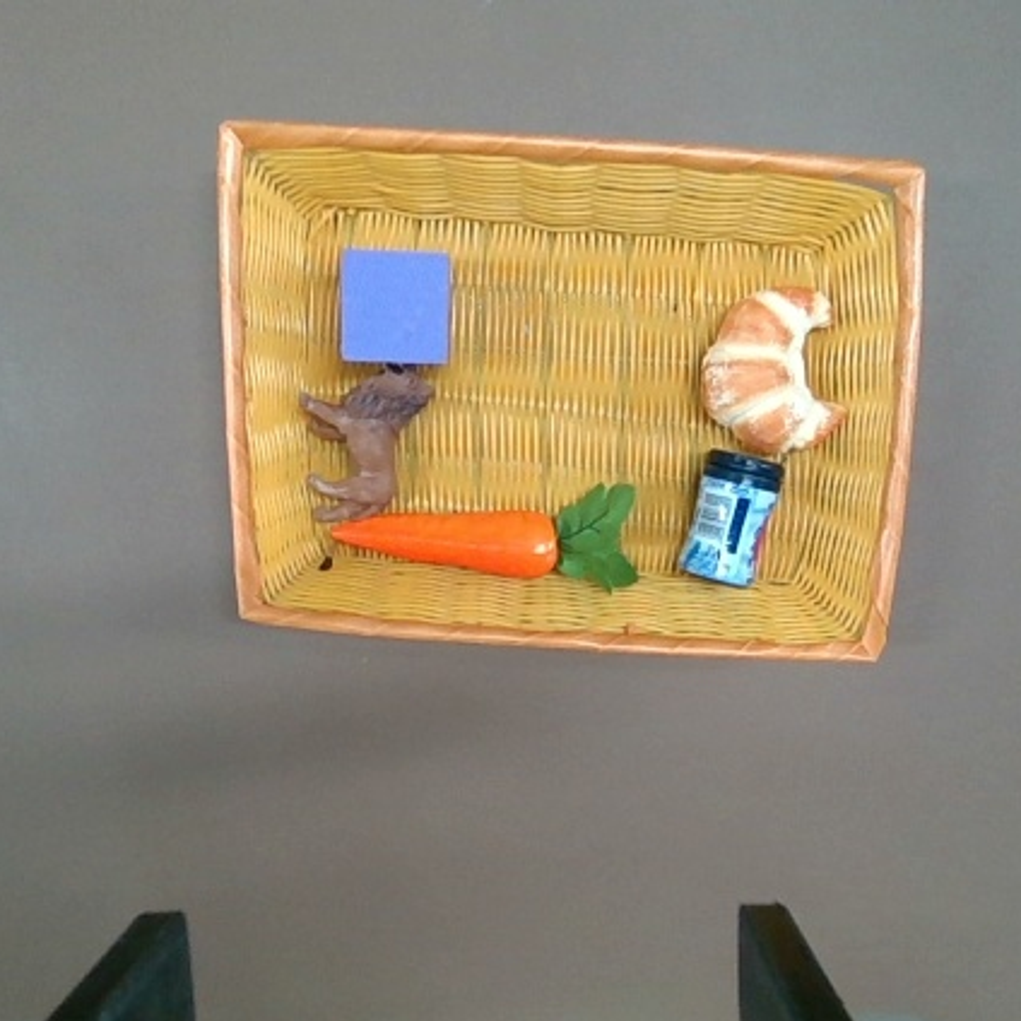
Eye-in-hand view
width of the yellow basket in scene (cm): 39.2
